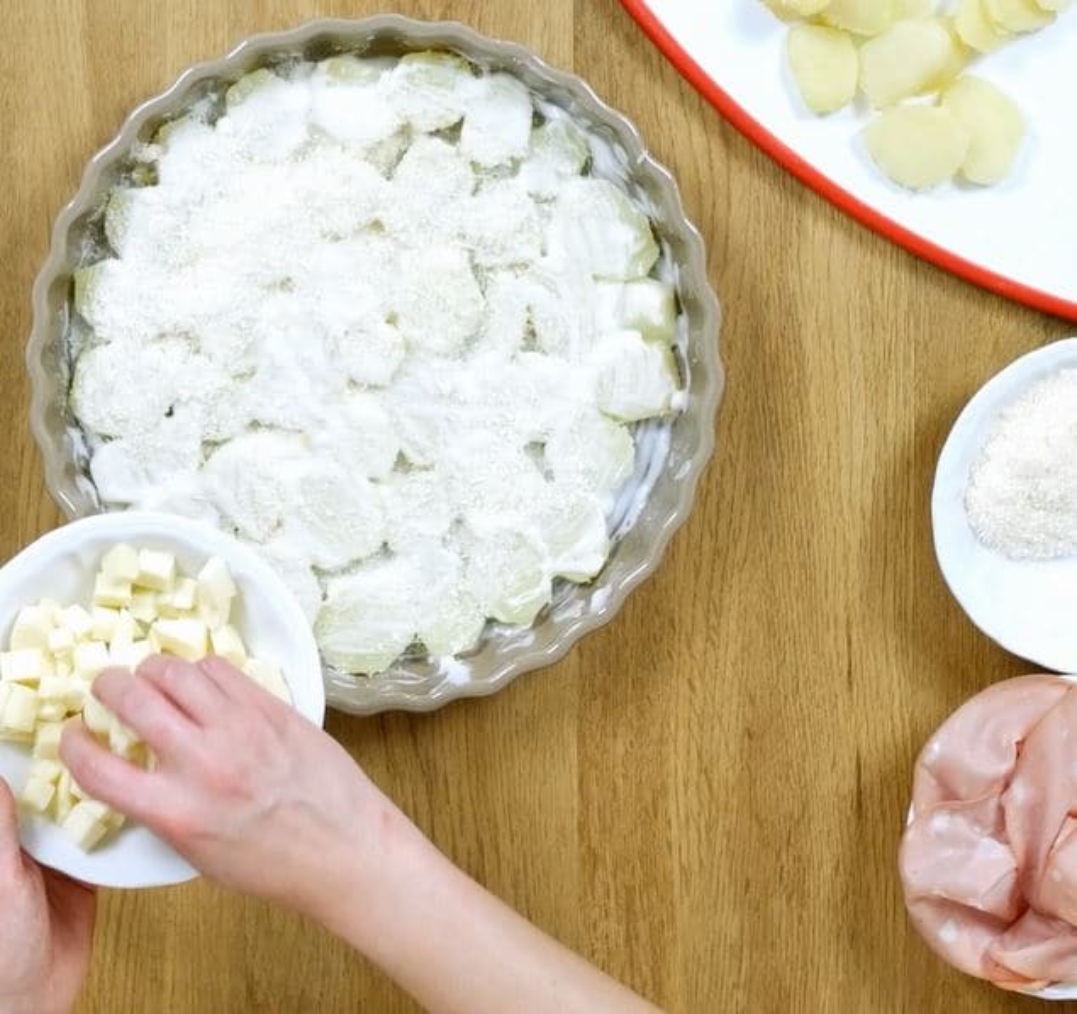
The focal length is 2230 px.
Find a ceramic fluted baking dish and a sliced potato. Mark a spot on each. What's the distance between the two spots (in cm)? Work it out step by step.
Ceramic fluted baking dish: at (653, 438), depth ≈ 93.8 cm
Sliced potato: at (986, 128), depth ≈ 95.0 cm
Offset in the image plane ≈ 19.4 cm
Depth offset = 95.0 - 93.8 = 1.2 cm
Distance = sqrt(offset in the image plane^2 + depth offset^2) = sqrt(19.4^2 + 1.2^2) = 19.4 cm
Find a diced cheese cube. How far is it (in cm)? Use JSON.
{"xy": [216, 592], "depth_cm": 83.5}
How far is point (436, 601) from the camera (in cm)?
91.6
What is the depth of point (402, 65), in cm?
91.1
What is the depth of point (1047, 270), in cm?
96.5
